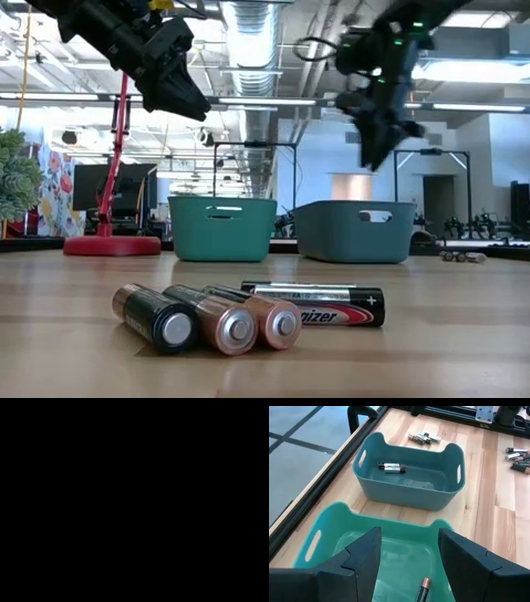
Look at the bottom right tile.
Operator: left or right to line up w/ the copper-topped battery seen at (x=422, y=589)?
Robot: right
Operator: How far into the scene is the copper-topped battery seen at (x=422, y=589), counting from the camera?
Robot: 27.5 cm
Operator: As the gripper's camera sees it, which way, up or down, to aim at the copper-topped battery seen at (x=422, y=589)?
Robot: down
